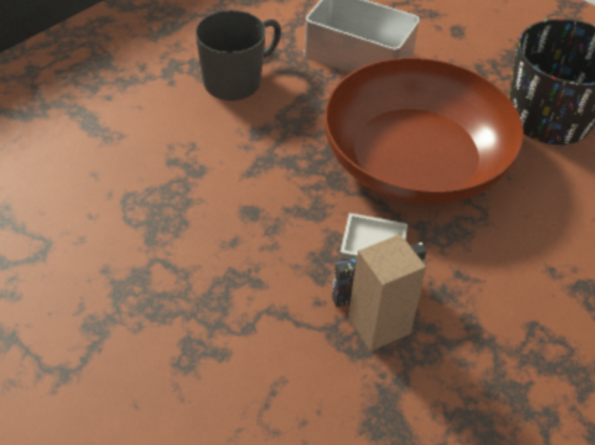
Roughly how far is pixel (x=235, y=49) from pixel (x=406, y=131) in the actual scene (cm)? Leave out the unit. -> 26.5
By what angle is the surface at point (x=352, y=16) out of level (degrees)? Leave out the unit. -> 90
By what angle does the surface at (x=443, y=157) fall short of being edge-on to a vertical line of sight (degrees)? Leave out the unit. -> 90
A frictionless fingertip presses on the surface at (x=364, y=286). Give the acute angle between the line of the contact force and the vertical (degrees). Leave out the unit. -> 90
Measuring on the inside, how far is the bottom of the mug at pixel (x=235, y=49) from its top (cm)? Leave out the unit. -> 8.3
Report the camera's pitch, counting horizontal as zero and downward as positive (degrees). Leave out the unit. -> 50
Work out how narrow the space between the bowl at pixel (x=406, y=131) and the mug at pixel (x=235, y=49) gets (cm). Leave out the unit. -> 11.0
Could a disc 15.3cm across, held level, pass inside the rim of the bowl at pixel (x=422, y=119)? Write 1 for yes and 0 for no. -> 1
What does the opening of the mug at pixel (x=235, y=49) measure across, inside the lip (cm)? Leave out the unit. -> 8.9
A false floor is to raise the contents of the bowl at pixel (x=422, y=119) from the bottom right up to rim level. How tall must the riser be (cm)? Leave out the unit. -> 5.3
